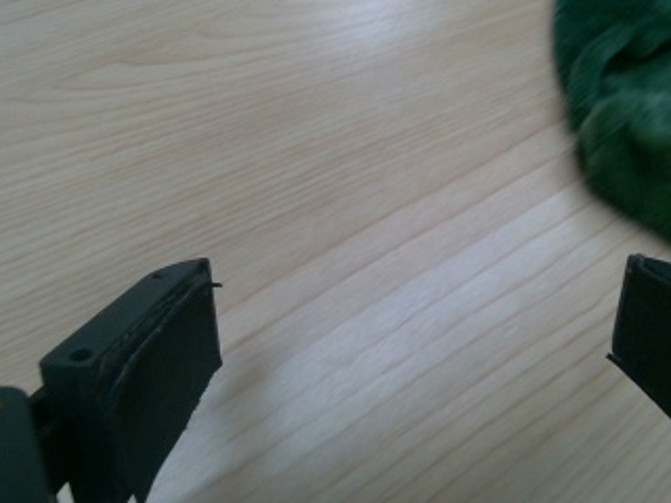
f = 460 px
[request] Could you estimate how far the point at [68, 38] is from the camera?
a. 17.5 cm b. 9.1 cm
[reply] a. 17.5 cm
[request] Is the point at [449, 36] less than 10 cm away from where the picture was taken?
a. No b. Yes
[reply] a. No
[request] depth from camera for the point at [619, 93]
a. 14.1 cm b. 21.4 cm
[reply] a. 14.1 cm
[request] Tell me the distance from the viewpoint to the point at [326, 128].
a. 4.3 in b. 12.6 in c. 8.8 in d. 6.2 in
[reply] d. 6.2 in
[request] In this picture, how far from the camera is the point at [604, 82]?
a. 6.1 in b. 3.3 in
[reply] a. 6.1 in
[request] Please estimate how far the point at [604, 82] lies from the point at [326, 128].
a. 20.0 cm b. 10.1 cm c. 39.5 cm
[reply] b. 10.1 cm
